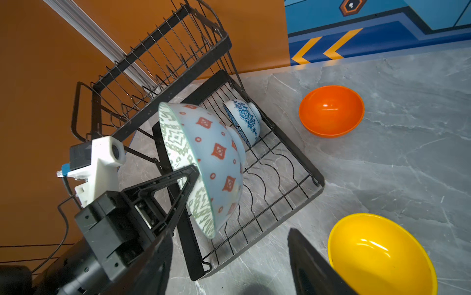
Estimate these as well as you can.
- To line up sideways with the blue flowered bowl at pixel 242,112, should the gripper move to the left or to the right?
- Right.
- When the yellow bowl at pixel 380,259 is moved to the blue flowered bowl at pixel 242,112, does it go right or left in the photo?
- Left.
